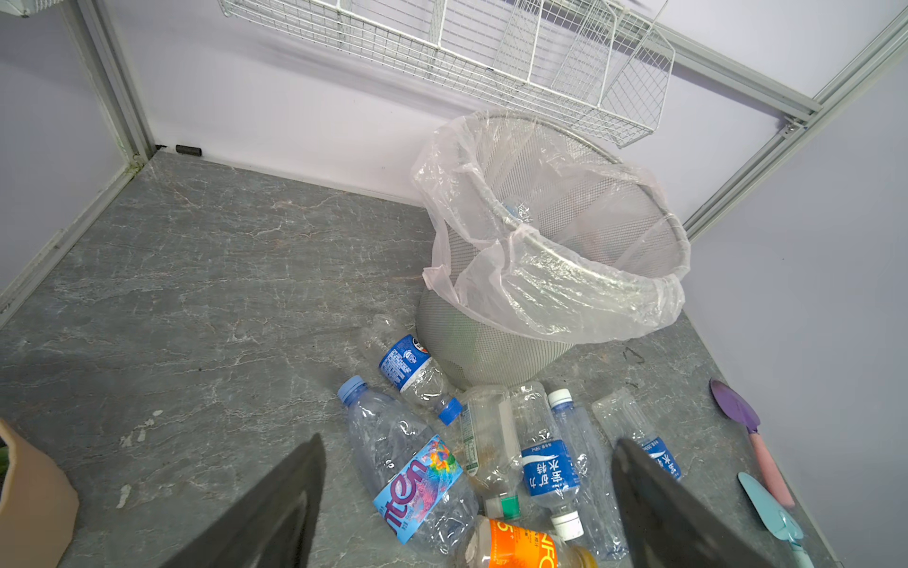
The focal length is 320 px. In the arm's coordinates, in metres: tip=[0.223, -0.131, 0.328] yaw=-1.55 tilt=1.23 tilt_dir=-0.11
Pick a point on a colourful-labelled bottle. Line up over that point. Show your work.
Colourful-labelled bottle: at (392, 350)
Spot straight below the gripper: (346, 555)
Gap right in the picture ≈ 0.010 m
Gap up in the picture ≈ 0.185 m
Picture right, in the arm's axes = (cos(yaw), sin(yaw)) = (cos(-1.55), sin(-1.55)) = (0.021, -1.000)
Picture up, in the arm's axes = (-sin(yaw), cos(yaw)) = (1.000, 0.021)
Move = gap right × picture right + gap up × picture up = 0.010 × (0.021, -1.000) + 0.185 × (1.000, 0.021) = (0.185, -0.006) m
Goal = tip + move = (0.223, -0.131) + (0.185, -0.006) = (0.408, -0.137) m
Distance to move = √(0.185² + (-0.006)²) = 0.185 m
Already lined up (within 0.02 m)? 0.185 ≥ 0.02, so no
